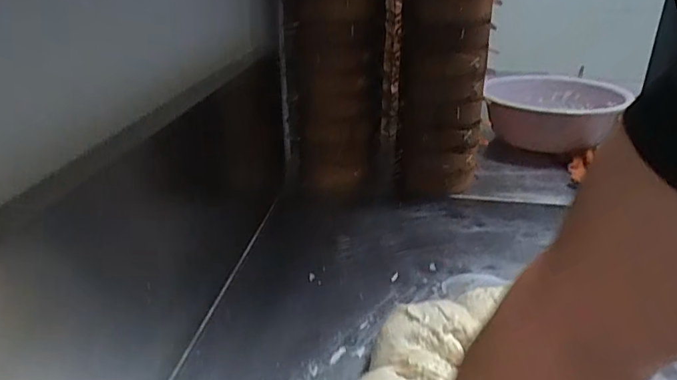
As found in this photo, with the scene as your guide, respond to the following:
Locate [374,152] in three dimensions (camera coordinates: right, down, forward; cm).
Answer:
(10.2, -10.4, 145.6)

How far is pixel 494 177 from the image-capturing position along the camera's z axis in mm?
1234

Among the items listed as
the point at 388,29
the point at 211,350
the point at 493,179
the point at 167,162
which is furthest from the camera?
the point at 388,29

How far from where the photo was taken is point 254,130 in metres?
1.10

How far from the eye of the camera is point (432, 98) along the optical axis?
1105 mm

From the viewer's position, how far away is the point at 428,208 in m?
1.08

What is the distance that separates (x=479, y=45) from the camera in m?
1.06

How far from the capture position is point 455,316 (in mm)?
612

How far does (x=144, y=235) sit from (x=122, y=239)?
51 millimetres

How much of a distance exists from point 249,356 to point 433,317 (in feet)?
0.83

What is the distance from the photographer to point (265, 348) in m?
0.71

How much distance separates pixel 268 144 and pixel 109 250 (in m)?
0.48

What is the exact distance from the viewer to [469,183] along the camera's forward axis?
1.17 metres

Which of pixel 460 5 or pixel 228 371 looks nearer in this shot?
pixel 228 371

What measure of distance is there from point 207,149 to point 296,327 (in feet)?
1.54

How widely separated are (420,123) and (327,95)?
0.739ft

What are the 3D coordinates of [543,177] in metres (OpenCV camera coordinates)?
(0.480, -0.030, 1.220)

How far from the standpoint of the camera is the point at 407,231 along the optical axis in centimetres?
98.1

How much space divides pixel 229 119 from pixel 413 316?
0.56 meters

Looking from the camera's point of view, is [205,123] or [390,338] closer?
[390,338]

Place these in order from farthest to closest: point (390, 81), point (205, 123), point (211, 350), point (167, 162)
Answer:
point (390, 81)
point (167, 162)
point (205, 123)
point (211, 350)

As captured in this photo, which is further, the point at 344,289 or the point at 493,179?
the point at 493,179

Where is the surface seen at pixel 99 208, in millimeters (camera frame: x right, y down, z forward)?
(-524, 40, 1147)
